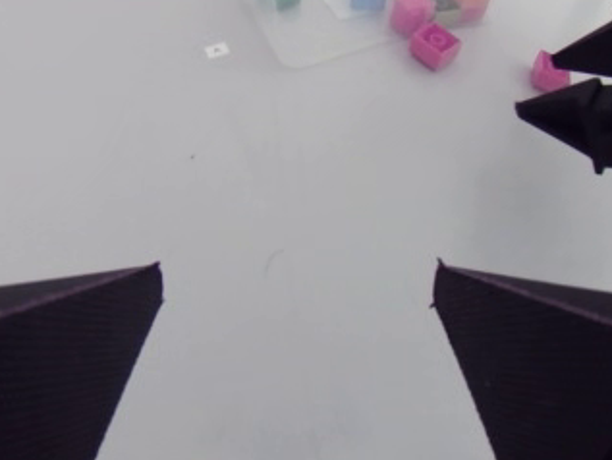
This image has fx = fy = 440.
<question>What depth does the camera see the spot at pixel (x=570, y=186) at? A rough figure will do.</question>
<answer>About 0.30 m</answer>
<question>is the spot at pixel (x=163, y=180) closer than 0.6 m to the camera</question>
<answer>Yes</answer>
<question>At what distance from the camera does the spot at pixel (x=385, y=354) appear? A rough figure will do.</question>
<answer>About 0.24 m</answer>
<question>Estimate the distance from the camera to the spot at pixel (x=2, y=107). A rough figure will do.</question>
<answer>About 0.31 m</answer>
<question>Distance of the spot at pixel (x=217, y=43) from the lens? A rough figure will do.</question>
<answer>About 0.34 m</answer>
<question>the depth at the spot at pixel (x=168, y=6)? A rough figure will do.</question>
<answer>About 0.36 m</answer>
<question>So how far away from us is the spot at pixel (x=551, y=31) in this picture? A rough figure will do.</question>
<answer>About 0.38 m</answer>
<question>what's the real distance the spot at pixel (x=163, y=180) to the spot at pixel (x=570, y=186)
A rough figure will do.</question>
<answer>About 0.30 m</answer>
